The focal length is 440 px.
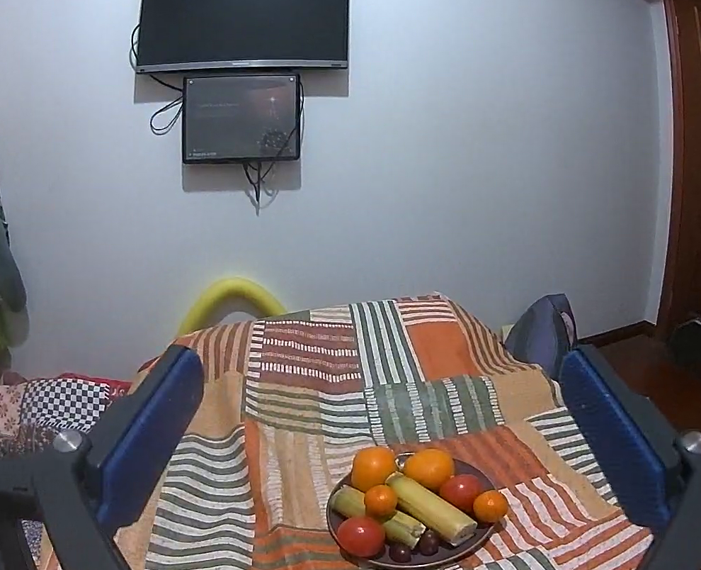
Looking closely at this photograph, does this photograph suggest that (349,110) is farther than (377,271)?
No

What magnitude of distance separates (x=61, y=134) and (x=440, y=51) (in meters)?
1.428

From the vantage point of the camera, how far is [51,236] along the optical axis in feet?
4.290

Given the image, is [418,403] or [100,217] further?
[100,217]

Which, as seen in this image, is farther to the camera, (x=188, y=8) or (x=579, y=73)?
(x=579, y=73)

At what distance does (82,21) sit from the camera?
1.120 metres

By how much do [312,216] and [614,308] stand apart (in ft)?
5.302

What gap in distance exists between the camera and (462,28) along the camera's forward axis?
141.6 centimetres

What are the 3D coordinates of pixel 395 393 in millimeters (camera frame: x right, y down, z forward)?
(72, 182, 711)

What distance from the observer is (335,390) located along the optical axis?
0.717 meters

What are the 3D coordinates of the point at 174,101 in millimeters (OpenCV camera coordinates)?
(-606, -594, 1290)

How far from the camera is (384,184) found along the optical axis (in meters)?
1.528

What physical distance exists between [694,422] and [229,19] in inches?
91.09

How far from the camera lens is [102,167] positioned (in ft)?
4.243

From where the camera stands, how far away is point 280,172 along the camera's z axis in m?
1.438

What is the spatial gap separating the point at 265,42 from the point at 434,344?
107.9 cm

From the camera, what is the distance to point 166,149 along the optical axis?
1.330 m
